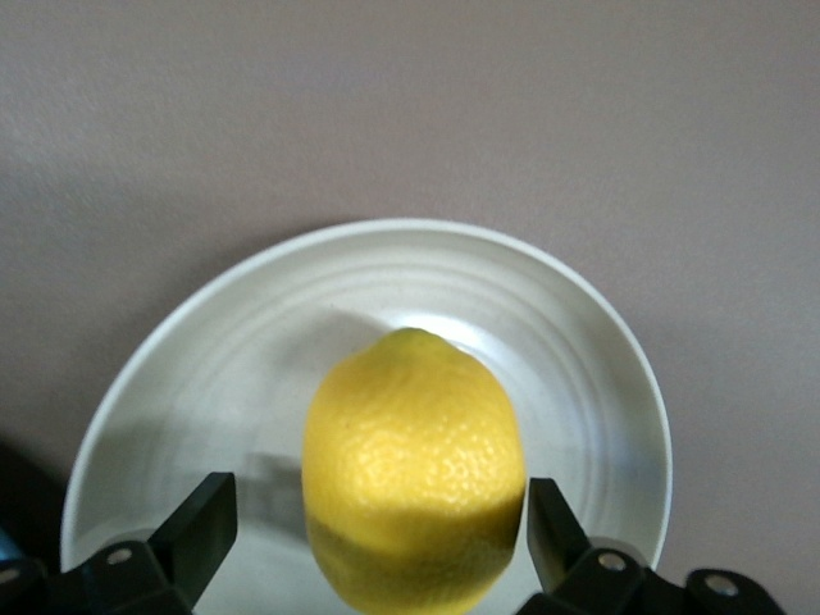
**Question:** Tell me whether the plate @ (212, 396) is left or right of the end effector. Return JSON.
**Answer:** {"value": "left"}

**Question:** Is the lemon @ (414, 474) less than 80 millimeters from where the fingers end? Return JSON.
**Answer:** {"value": true}

